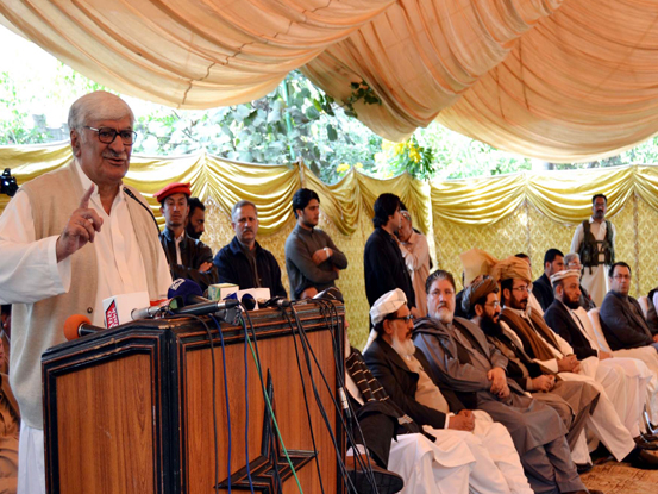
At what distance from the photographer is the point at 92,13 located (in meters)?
2.95

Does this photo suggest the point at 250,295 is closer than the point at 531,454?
Yes

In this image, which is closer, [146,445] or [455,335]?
[146,445]

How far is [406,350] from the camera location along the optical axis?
13.8 ft

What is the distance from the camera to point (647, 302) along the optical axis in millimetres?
7587

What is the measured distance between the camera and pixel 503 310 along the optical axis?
5629 mm

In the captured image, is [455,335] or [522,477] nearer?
[522,477]

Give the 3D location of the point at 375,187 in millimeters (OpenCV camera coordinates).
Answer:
(547, -701, 9088)

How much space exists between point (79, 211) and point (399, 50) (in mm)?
3728

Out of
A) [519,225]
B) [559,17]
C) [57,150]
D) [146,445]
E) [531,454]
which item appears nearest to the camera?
[146,445]

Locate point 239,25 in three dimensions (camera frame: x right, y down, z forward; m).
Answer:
(-0.38, -0.93, 3.25)

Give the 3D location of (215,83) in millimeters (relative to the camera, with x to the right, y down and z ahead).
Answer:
(-546, -788, 3738)

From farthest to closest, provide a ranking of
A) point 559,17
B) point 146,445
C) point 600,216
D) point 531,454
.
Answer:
point 600,216
point 559,17
point 531,454
point 146,445

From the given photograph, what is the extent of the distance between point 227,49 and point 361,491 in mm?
1936

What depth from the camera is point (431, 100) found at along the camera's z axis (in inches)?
222

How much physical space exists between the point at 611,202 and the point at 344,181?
4703mm

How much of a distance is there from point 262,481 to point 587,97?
5996mm

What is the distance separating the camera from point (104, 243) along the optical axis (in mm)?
2111

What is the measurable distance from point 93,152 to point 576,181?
399 inches

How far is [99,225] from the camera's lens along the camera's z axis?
1.76 meters

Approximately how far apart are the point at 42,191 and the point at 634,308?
6237mm

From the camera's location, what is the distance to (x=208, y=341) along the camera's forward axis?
59.1 inches

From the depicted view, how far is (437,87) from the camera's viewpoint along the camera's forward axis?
5.45 metres
